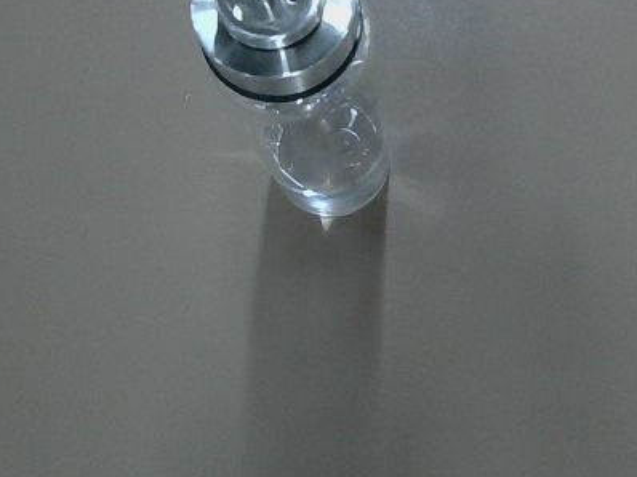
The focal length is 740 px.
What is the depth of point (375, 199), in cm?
37.8
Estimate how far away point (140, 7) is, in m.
0.414
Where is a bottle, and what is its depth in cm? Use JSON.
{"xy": [279, 23], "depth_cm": 21.9}
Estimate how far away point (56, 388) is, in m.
0.358
